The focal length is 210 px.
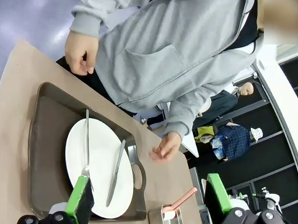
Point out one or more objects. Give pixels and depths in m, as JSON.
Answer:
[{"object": "plate", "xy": [97, 165], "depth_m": 0.489}]

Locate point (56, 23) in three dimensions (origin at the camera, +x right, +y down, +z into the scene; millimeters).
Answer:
(-974, -943, 1896)

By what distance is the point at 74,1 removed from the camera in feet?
8.003

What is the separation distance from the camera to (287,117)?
3.582 metres

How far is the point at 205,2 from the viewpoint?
1.526ft

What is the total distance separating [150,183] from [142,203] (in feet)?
0.490

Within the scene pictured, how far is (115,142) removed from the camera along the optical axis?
589 mm

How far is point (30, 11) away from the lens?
1.563 m

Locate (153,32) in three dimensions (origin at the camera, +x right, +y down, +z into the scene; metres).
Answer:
(0.012, -0.219, 0.544)

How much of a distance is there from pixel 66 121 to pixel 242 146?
3092 mm

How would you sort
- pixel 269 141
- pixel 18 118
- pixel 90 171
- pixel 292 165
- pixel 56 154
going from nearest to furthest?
pixel 18 118
pixel 56 154
pixel 90 171
pixel 292 165
pixel 269 141

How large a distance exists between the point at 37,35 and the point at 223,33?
1685 mm

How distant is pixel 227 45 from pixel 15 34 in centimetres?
158.2

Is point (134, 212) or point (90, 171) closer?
point (90, 171)

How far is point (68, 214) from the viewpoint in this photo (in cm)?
9.4

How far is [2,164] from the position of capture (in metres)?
0.273

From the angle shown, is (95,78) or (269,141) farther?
(269,141)

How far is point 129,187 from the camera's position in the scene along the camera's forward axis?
55.8 cm
